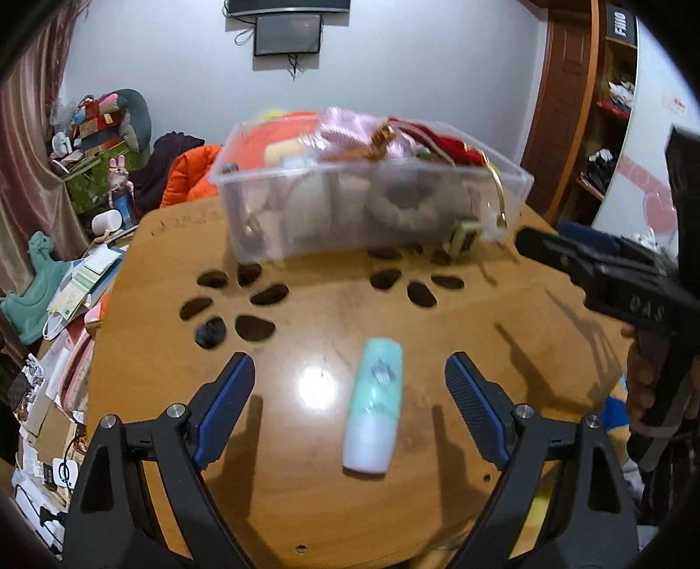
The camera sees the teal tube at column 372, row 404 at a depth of 0.115 m.
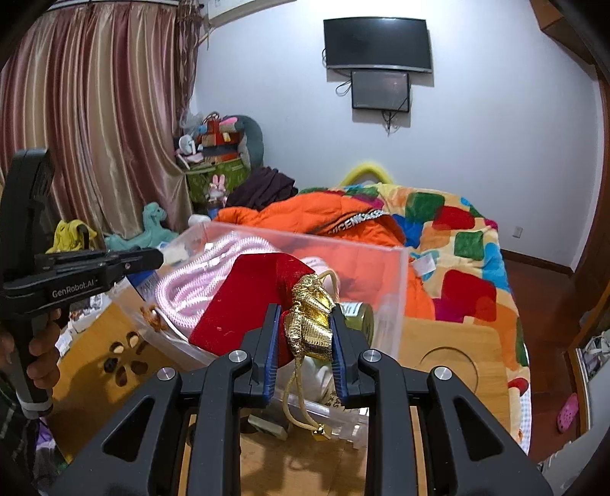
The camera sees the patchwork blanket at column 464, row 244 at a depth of 0.553 m.
